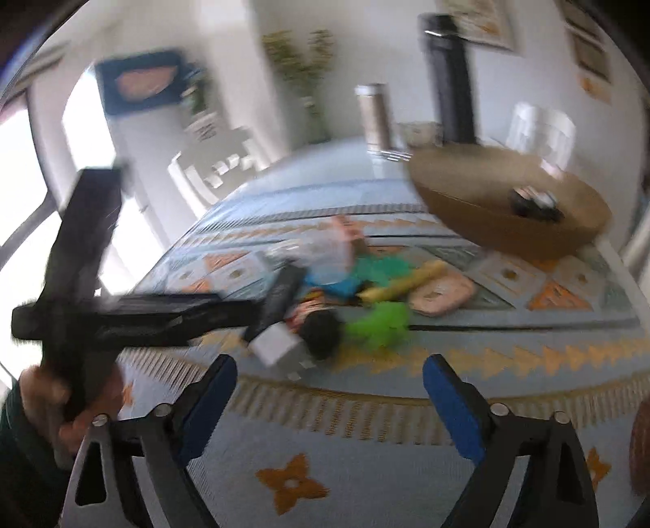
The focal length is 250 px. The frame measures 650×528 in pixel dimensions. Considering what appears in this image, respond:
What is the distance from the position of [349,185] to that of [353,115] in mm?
649

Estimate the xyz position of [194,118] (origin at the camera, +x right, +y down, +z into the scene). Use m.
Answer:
(-0.605, -0.771, 0.823)

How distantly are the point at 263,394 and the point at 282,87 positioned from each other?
1034mm

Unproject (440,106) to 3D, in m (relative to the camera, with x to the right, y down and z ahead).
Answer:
(0.265, -0.429, 0.431)

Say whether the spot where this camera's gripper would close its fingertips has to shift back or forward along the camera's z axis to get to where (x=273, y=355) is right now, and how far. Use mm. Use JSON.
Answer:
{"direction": "forward", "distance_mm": 27}

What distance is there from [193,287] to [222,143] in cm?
66.7

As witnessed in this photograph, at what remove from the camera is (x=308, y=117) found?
2.749 feet

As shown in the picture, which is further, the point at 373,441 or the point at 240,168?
the point at 240,168

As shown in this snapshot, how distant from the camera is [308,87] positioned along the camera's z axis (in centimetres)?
74.4

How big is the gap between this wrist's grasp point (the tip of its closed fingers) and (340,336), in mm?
44

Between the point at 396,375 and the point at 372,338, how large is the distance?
0.100ft

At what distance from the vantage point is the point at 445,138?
0.480 meters

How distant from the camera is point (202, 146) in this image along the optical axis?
633 mm

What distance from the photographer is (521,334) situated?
0.480 ft

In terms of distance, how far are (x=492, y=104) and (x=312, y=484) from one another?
118.7 centimetres

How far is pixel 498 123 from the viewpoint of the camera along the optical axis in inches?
26.28

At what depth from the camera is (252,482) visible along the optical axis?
114mm

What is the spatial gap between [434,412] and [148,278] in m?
0.437

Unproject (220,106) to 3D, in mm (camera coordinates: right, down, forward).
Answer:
(-439, -745, 751)

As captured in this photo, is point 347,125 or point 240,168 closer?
point 240,168

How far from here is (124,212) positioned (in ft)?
2.662

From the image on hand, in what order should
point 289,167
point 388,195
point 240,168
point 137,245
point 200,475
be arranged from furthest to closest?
point 137,245, point 240,168, point 289,167, point 388,195, point 200,475

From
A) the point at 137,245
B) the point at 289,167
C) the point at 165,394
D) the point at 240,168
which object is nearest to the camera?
the point at 165,394

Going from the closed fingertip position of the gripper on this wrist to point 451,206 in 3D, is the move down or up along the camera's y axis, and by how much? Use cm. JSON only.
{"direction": "up", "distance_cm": 10.3}

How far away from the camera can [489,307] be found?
0.172 metres

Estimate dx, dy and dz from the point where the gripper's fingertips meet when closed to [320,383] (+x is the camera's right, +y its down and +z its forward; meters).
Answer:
(-0.006, 0.028, 0.033)
